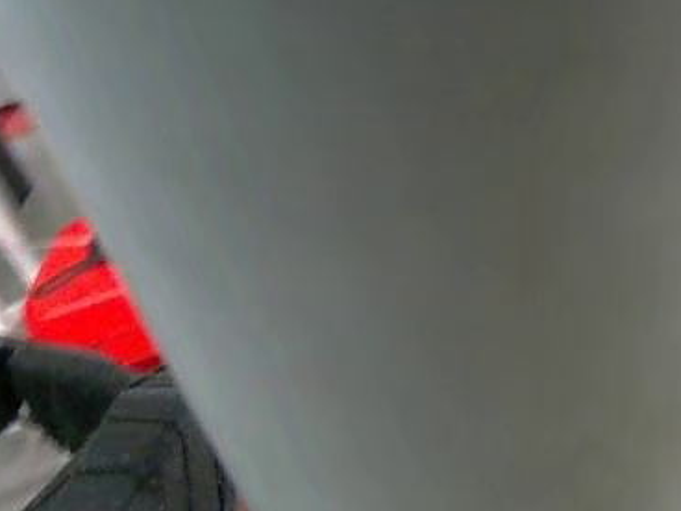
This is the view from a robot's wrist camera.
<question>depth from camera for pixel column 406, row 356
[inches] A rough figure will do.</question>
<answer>2</answer>
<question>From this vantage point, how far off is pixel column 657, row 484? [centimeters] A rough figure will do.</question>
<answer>5</answer>
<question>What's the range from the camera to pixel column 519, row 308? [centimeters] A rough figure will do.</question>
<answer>5</answer>
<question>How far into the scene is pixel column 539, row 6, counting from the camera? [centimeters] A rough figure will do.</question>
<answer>4</answer>
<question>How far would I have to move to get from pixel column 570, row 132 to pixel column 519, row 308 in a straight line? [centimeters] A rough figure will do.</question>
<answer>1</answer>
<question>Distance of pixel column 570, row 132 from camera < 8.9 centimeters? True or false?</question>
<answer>True</answer>
